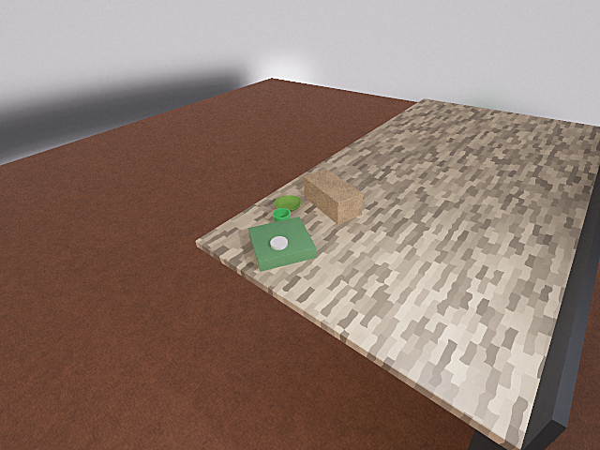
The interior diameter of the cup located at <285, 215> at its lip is 55 mm.
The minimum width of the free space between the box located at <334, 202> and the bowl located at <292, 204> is 40 mm.
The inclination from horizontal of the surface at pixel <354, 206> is 90 deg.
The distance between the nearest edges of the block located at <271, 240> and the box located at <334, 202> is 113 mm.
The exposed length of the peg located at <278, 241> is 11 mm.
